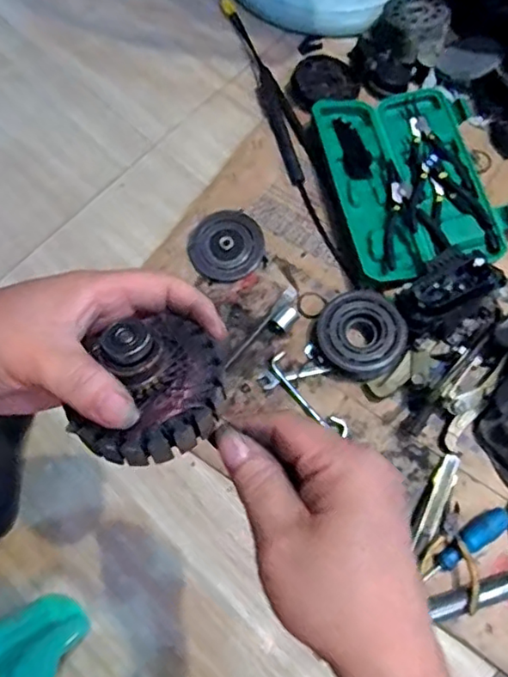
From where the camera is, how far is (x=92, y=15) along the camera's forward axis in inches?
40.66

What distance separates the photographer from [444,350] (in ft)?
2.604

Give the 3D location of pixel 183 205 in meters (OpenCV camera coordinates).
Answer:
(-0.108, -0.202, 0.915)

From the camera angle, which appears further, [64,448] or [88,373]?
[64,448]

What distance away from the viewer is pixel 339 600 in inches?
9.14

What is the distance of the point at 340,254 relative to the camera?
0.839 m

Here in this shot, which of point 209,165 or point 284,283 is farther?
point 209,165

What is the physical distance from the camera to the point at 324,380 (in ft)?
2.566

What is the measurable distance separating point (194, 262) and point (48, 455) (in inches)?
12.81

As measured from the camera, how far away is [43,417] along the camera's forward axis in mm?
772

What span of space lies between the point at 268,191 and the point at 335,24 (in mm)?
334

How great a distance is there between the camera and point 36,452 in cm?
75.9

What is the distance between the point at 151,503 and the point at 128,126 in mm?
584

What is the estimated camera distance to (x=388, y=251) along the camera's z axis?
80.7 cm

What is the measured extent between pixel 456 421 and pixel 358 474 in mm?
543

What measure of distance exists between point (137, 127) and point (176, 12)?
0.248 meters

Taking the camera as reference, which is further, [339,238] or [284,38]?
[284,38]

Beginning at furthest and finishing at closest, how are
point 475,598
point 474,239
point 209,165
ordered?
point 209,165 > point 474,239 > point 475,598

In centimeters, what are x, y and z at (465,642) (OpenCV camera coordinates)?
(24.4, 35.1, 68.4)

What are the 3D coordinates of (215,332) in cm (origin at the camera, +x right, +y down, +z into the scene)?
(-2.0, -0.3, 30.7)

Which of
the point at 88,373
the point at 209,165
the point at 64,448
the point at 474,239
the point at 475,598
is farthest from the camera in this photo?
the point at 209,165

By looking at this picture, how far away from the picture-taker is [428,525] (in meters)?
0.705

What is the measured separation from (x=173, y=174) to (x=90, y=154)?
0.149m
